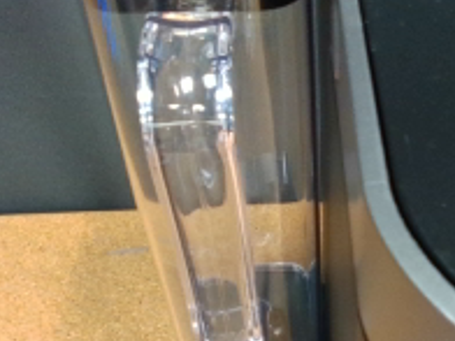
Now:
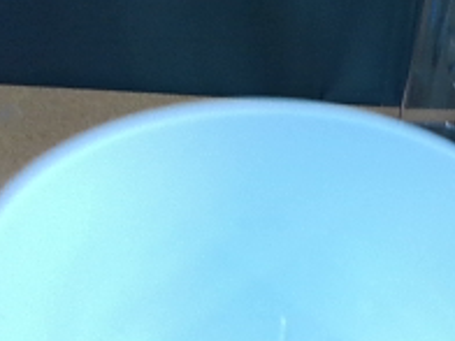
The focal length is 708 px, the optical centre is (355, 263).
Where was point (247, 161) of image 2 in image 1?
out of view
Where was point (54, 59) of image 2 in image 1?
out of view
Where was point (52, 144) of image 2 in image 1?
out of view
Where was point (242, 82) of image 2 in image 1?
[63, 192]
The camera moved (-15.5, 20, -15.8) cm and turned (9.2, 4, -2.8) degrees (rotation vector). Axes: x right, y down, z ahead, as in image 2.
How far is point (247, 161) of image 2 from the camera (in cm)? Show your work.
Same point in image 1: out of view, so can't triangulate
Depth by eye ≈ 11.9 cm
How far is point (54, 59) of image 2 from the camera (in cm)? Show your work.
Same point in image 1: out of view, so can't triangulate
Depth by eye ≈ 66.7 cm
